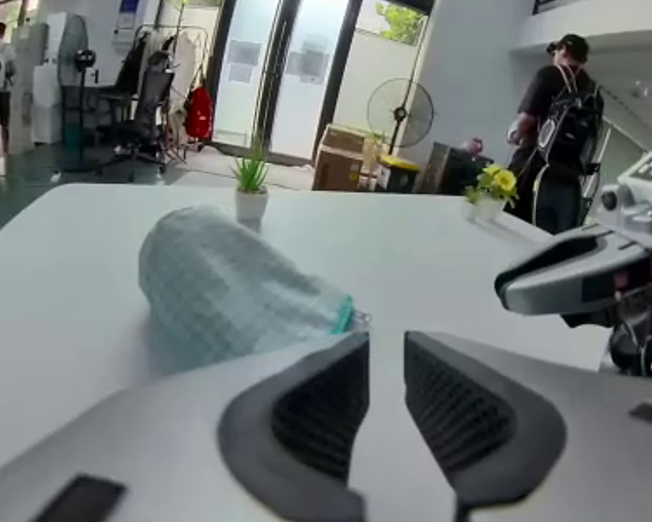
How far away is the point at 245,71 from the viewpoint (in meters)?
2.620

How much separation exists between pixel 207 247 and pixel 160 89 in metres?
2.581

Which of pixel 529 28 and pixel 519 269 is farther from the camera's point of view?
pixel 529 28

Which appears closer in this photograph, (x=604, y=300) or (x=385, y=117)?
(x=604, y=300)

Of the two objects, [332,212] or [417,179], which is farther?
[417,179]

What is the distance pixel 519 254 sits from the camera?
474 mm

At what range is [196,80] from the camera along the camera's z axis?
8.067 feet

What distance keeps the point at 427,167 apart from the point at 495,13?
2165 millimetres

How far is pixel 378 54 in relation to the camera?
2428mm

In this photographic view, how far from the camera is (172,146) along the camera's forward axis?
256.6 cm

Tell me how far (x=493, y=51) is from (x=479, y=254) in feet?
10.849

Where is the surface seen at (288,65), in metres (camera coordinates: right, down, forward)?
(-0.544, -2.256, 2.567)

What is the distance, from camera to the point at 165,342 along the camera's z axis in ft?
0.693

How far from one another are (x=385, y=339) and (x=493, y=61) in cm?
353.8

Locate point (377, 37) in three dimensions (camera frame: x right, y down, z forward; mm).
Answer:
(491, -2605, 2314)

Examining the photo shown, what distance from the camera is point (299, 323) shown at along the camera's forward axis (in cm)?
22.3

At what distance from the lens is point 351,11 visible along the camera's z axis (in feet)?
7.065

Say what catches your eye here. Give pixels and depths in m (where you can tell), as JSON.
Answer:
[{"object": "pouch", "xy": [228, 285], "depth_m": 0.212}, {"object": "person", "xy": [555, 129]}]
